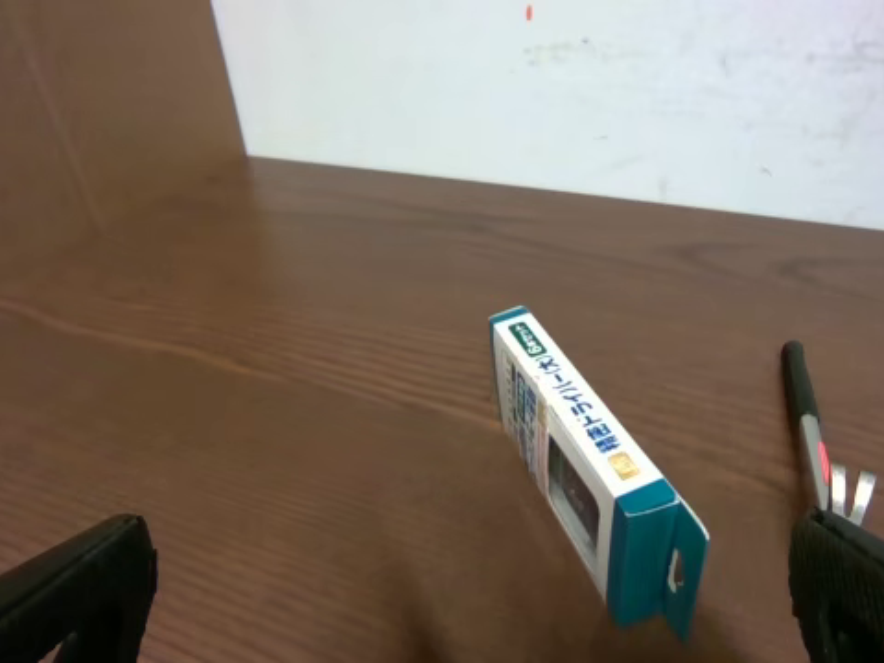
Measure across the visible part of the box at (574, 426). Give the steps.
Physical size ~ 15.7 cm
Edge pixels: (509, 311), (688, 624)
Size in the image = sqrt((688 - 509)**2 + (624 - 311)**2) = 361 px
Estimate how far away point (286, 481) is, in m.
0.315
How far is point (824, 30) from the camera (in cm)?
47.6
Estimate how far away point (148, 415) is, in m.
0.356
